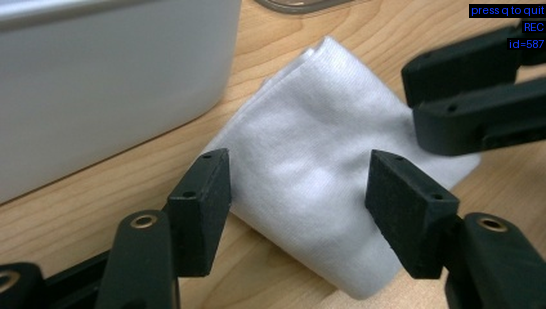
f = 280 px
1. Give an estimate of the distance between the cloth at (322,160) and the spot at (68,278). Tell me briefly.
Roughly 118 mm.
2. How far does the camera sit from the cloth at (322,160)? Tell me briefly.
Estimated at 153 mm.
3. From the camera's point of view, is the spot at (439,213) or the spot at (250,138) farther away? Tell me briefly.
It's the spot at (250,138).
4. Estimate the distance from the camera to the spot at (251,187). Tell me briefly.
Roughly 136 mm.
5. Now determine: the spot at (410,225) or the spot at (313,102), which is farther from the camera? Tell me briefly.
The more distant is the spot at (313,102).
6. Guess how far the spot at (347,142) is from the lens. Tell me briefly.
Maybe 155 mm.
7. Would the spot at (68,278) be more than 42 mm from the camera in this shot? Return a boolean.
True
